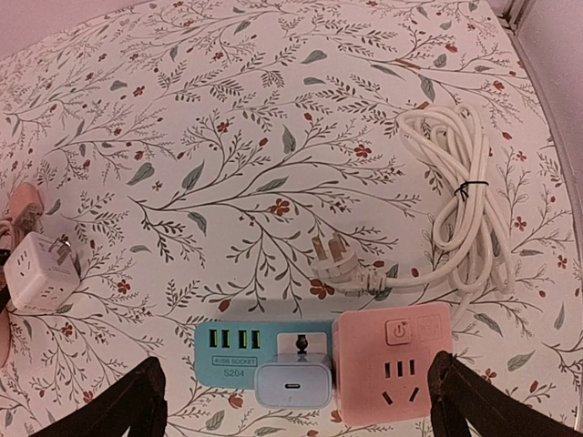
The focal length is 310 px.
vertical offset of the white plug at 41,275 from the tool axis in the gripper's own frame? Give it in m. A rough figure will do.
Go 0.05 m down.

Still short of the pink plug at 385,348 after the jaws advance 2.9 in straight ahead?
No.

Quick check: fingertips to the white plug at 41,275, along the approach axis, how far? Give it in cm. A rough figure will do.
Roughly 10 cm ahead of the tips.

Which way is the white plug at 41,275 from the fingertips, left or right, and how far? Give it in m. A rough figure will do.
It's 0.22 m to the left.

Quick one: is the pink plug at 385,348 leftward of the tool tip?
No.

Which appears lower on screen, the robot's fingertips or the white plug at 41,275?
The robot's fingertips are lower in the frame.

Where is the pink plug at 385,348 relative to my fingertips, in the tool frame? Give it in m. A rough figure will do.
It's 0.04 m to the right, 0.03 m down and 0.03 m forward in the gripper's frame.

